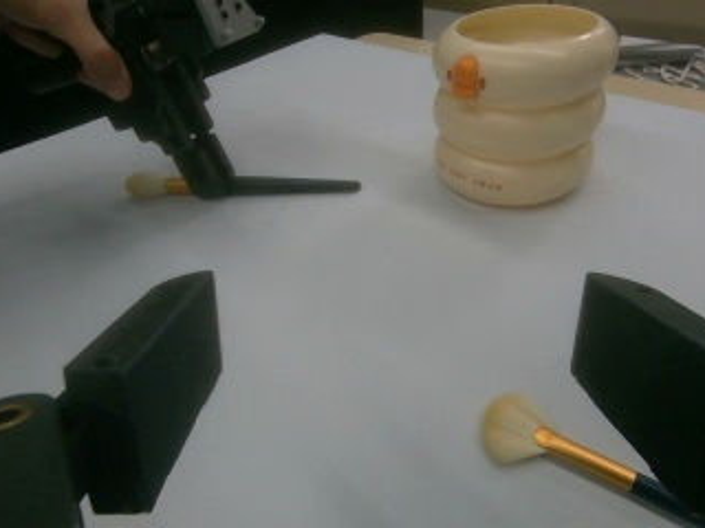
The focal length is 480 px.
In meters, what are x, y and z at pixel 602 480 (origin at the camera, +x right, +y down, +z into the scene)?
(0.090, 0.078, 0.172)

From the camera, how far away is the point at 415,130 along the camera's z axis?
40.6cm

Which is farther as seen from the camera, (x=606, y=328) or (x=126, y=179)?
(x=126, y=179)

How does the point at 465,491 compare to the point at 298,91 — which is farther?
the point at 298,91

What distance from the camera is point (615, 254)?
26.1cm

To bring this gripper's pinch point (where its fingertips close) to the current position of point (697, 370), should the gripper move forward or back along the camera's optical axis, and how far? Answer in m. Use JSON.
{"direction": "back", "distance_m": 0.042}

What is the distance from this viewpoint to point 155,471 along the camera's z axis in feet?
0.232

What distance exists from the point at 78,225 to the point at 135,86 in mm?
126

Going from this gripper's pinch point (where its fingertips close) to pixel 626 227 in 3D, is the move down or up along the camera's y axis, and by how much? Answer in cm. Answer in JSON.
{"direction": "up", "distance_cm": 2.8}

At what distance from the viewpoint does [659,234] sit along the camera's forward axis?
0.883 ft

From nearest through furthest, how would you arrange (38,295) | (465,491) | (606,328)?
(606,328) → (465,491) → (38,295)

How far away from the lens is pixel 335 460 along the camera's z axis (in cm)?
19.1

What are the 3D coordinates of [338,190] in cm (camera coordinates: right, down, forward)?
(-1.0, -5.3, 34.6)

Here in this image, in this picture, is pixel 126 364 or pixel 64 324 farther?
pixel 64 324

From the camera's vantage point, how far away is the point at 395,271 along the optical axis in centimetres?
27.3

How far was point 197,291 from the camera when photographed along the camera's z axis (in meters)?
0.086

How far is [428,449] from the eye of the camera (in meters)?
0.189

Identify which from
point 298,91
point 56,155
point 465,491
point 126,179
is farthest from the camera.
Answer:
point 298,91

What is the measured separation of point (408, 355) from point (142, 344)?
0.170 metres

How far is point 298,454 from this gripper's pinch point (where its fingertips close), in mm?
113

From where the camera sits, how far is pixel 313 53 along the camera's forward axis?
0.595 metres

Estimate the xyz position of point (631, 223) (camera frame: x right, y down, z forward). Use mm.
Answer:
(164, -24, 280)

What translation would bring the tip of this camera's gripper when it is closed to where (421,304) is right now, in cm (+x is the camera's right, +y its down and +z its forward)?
(2.8, 1.5, 13.8)

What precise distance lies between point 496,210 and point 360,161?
4.75 inches

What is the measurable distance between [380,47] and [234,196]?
1.113 ft

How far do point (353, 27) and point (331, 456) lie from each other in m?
1.291

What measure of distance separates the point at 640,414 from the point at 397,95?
1.410 feet
